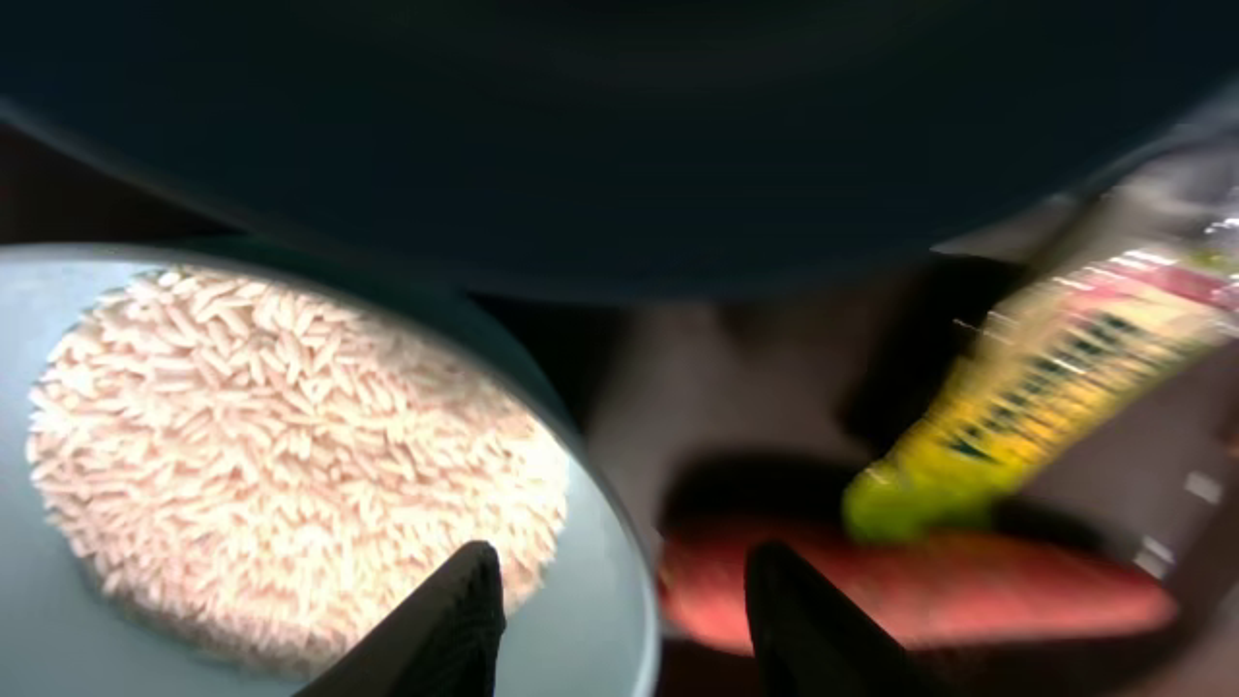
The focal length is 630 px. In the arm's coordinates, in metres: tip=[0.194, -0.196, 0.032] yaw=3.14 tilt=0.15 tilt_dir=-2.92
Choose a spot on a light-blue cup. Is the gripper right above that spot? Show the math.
Light-blue cup: at (577, 649)
Spot straight below the gripper: (591, 428)
Error right in the picture ≈ -0.005 m
Error up in the picture ≈ -0.041 m
Picture right, in the arm's axes = (cos(yaw), sin(yaw)) = (cos(3.14), sin(3.14)) = (-1.000, 0.002)
Picture up, in the arm's axes = (-sin(yaw), cos(yaw)) = (-0.002, -1.000)
Move = error right · picture right + error up · picture up = -0.005 · (-1.000, 0.002) + (-0.041) · (-0.002, -1.000) = (0.005, 0.041) m
New position = tip + move = (0.194, -0.196) + (0.005, 0.041) = (0.199, -0.155) m
Distance to move = √(0.005² + 0.041²) = 0.041 m
Lined up (within 0.02 m)? 0.041 ≥ 0.02, so no
